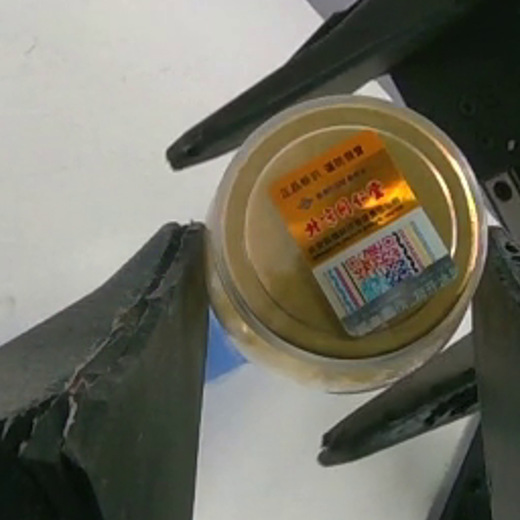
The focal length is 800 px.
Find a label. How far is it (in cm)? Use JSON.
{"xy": [370, 242], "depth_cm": 11.2}
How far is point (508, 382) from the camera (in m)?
0.103
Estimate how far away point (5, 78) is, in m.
0.420
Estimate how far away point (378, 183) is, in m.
0.114
